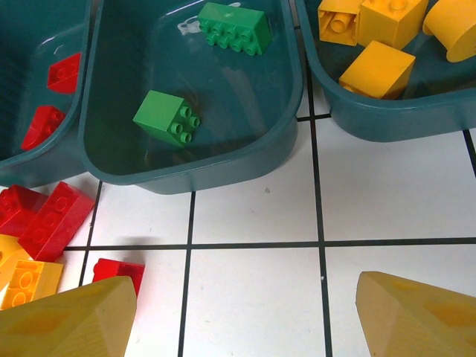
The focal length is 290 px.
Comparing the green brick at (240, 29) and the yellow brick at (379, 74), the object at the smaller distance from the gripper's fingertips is the yellow brick.
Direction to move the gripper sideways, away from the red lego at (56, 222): right.
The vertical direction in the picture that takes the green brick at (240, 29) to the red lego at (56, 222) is down.
